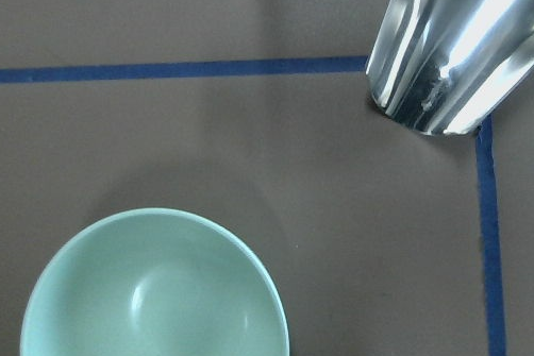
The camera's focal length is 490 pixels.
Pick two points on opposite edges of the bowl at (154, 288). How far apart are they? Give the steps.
Actual size: about 12.4 cm
Edges: (34, 288), (274, 288)
Size in the image = 274 - 34 = 240 px
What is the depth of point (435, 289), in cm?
28.3
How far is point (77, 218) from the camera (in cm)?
31.0
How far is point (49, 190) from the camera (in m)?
0.314
